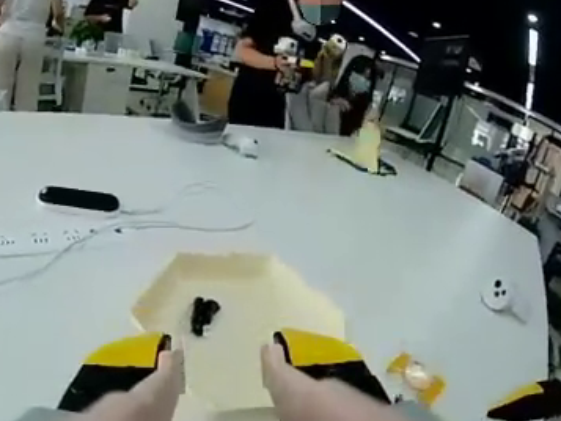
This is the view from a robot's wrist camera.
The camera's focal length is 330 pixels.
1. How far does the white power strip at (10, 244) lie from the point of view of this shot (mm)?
279 millimetres or so.
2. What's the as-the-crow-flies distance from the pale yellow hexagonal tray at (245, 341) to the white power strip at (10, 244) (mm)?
Just about 279 millimetres.
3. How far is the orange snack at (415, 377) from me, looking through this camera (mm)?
About 309 millimetres.
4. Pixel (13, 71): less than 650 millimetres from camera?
No.
